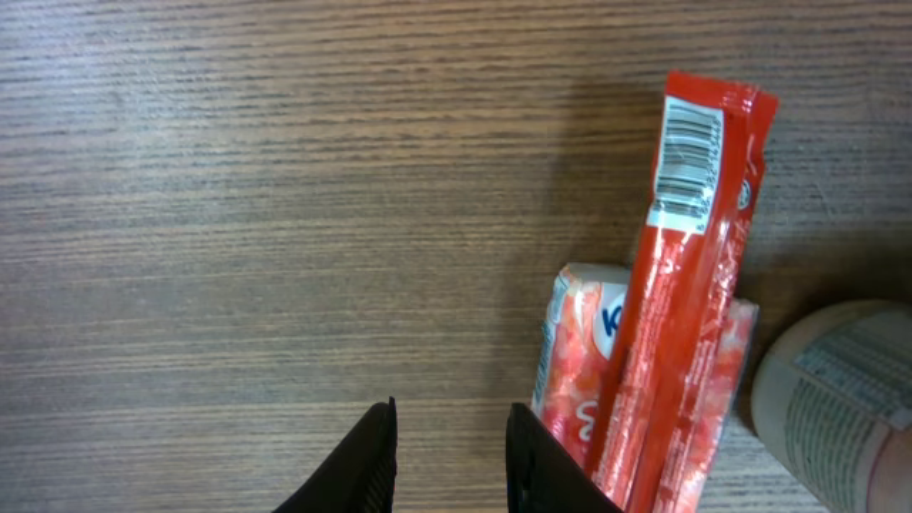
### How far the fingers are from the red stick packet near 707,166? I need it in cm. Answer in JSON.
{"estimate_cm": 8.6}

